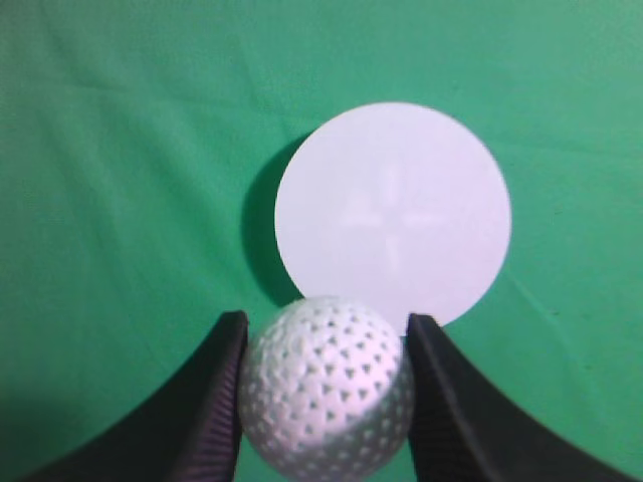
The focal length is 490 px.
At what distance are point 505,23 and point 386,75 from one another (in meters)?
0.066

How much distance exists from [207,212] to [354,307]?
0.182m

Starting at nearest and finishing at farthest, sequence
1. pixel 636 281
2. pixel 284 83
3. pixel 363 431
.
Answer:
pixel 363 431, pixel 636 281, pixel 284 83

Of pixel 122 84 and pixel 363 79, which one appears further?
pixel 122 84

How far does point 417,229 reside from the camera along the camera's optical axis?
9.87 inches

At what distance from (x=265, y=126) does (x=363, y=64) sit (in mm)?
62

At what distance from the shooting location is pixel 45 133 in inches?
11.48

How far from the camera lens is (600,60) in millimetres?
249

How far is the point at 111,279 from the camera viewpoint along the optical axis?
0.919 feet

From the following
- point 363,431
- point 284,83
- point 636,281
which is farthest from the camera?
point 284,83

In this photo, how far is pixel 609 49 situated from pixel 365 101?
0.404ft

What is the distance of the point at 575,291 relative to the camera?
0.797 ft

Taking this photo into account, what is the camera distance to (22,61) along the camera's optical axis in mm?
297

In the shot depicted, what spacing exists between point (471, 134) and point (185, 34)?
169 mm

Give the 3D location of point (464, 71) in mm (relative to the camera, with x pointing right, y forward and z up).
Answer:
(75, 259, 79)

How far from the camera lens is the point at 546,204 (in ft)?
0.814

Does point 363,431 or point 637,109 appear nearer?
point 363,431

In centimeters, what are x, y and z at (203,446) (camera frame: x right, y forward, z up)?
(-1.7, 7.1, -3.2)

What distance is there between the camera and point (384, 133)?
25.2cm

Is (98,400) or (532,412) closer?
(532,412)

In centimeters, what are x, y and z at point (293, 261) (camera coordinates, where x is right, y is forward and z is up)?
(-1.4, 25.4, -1.9)

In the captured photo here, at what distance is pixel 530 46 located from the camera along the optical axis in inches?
10.03

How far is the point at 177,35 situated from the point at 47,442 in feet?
0.791
